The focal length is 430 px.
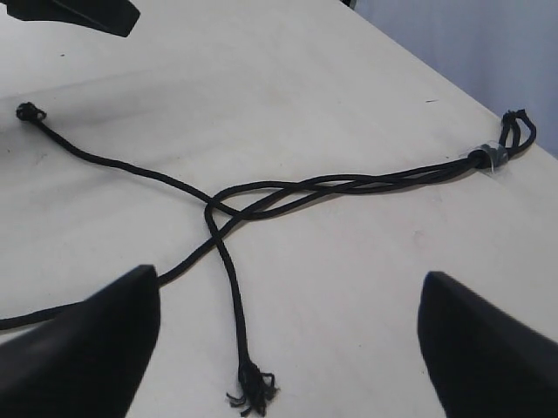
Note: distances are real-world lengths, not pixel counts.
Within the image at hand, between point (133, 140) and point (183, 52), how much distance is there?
0.176 metres

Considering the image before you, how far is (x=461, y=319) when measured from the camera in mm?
96

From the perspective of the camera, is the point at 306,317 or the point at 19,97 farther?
the point at 19,97

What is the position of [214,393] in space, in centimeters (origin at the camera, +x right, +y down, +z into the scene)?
(-4.2, 13.4, 28.8)

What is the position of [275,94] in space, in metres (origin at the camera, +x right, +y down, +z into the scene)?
(-0.004, -0.120, 0.528)

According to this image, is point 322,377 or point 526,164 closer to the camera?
point 322,377

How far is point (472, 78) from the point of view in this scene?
2.895 feet

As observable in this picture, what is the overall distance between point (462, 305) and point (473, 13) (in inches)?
35.34

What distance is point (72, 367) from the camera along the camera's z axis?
7.5 cm

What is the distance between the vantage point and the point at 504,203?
0.477 m

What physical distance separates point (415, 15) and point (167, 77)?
2.179 ft

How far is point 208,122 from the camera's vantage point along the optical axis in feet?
1.538

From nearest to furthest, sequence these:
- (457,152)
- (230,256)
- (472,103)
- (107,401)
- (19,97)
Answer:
(107,401), (230,256), (19,97), (457,152), (472,103)

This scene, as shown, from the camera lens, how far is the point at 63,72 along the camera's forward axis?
0.474 m

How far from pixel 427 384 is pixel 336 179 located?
0.203 m

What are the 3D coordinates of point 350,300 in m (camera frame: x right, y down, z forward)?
(0.059, 0.089, 0.356)

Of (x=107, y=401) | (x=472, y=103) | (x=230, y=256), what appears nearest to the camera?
(x=107, y=401)

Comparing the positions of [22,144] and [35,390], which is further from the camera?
[22,144]

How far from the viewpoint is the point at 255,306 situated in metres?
0.335

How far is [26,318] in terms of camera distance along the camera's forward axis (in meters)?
0.294

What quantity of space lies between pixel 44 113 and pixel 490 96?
793 millimetres

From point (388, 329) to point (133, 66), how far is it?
39.9 centimetres

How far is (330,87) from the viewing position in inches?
22.16
